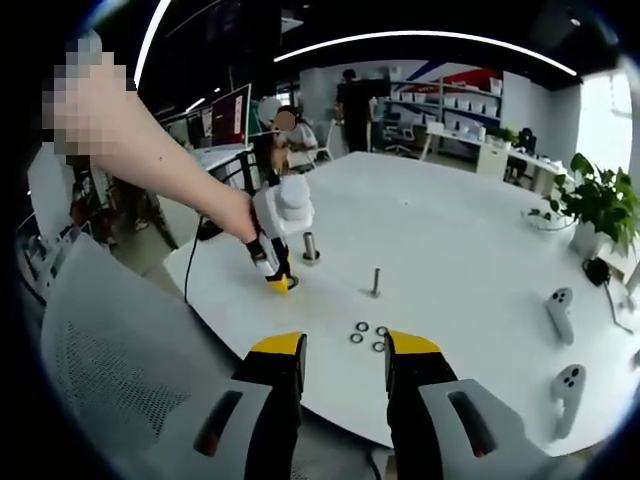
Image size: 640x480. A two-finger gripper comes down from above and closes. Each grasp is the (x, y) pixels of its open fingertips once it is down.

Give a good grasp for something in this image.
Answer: [[296, 246], [324, 248]]

